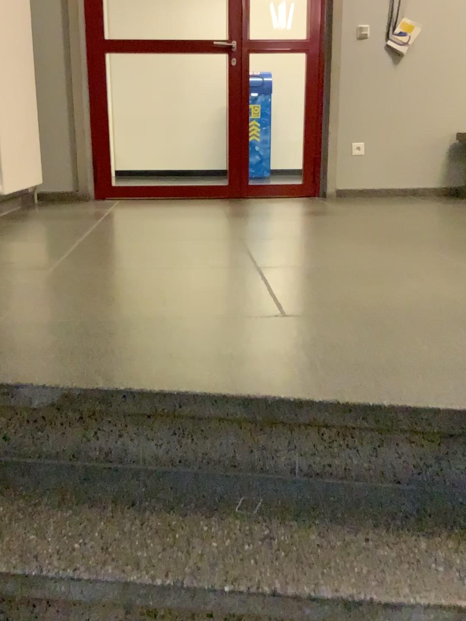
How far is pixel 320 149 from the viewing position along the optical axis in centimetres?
491

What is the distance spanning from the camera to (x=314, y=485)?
4.16 ft

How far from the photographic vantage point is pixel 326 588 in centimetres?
100

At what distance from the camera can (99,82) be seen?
15.7 feet

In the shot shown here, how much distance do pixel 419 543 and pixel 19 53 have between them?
3.94 m

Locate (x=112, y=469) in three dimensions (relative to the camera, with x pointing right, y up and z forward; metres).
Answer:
(-0.23, -0.31, 1.31)

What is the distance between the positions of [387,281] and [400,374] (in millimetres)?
841

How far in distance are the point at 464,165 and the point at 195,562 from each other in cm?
431

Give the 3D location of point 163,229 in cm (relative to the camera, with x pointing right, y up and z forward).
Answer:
(-34, 39, 330)

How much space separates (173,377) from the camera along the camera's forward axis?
1.33 metres

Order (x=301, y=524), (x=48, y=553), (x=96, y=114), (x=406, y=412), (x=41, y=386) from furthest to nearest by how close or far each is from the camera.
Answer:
(x=96, y=114)
(x=41, y=386)
(x=406, y=412)
(x=301, y=524)
(x=48, y=553)

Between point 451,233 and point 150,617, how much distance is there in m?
2.60

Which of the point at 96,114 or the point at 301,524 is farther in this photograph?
the point at 96,114

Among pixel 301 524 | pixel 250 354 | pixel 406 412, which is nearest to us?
pixel 301 524

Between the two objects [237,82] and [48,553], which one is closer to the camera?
[48,553]

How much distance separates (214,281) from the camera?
2.16 metres

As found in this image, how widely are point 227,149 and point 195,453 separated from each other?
3931 mm

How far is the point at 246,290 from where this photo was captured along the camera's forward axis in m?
2.03

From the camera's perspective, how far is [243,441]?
1293 millimetres

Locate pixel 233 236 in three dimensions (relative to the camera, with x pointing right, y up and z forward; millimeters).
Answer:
(4, 337, 3093)

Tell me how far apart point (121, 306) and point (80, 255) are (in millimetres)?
842

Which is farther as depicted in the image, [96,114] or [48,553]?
[96,114]

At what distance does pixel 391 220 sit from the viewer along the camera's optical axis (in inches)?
146
